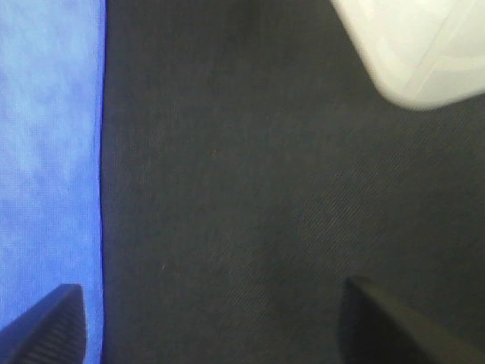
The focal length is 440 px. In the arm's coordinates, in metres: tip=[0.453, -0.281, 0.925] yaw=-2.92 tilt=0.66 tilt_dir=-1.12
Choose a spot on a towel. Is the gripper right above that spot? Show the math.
Towel: at (14, 67)
Where the gripper would land: (249, 318)
Gap right in the image ≈ -0.189 m
Gap up in the image ≈ 0.202 m
Image right, in the arm's axes = (cos(yaw), sin(yaw)) = (cos(-2.92), sin(-2.92)) = (-0.976, -0.220)
Image up, in the arm's axes = (-sin(yaw), cos(yaw)) = (0.220, -0.976)
Move = gap right × image right + gap up × image up = -0.189 × (-0.976, -0.220) + 0.202 × (0.220, -0.976) = (0.229, -0.156) m
New position = tip + move = (0.453, -0.281) + (0.229, -0.156) = (0.682, -0.437) m
Length of the move = √(0.229² + (-0.156)²) = 0.277 m
Lined up (within 0.02 m)? 0.277 ≥ 0.02, so no
